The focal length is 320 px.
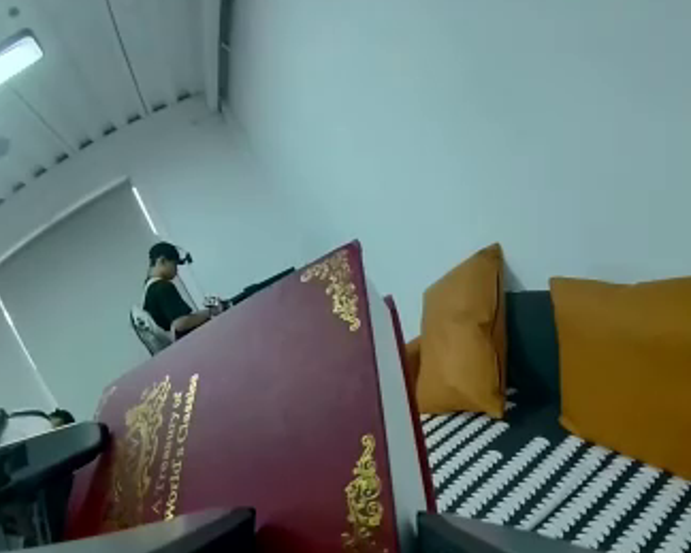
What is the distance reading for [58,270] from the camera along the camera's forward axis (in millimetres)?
2457

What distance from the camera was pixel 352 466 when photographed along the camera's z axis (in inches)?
3.18

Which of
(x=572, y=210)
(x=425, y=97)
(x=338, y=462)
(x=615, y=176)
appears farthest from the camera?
(x=425, y=97)

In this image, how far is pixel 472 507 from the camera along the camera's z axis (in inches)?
21.73

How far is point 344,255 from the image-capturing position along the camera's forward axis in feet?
0.40

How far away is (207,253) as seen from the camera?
2789mm

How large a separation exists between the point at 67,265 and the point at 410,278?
3019 millimetres

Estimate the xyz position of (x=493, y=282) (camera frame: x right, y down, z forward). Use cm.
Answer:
(45.1, 0.7, 94.8)

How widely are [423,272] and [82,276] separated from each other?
9.693 feet

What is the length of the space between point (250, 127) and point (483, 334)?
2.44 meters

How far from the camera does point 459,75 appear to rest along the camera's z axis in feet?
2.79

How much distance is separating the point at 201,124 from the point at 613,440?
3.46m

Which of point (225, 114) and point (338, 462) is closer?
point (338, 462)

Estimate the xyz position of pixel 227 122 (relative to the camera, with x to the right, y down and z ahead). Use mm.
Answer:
(-1069, -1456, 2899)

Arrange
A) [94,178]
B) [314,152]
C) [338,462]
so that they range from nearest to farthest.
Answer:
[338,462] < [314,152] < [94,178]

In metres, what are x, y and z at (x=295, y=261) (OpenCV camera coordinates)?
(-0.451, -0.141, 2.945)

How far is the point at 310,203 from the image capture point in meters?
2.23

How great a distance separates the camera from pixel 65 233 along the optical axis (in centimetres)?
250.2

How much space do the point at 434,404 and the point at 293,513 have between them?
3.190ft

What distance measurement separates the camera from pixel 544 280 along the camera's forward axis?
34.28 inches

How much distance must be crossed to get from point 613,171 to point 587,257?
0.22 meters

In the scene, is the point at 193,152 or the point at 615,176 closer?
the point at 615,176

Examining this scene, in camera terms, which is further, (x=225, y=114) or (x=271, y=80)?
(x=225, y=114)
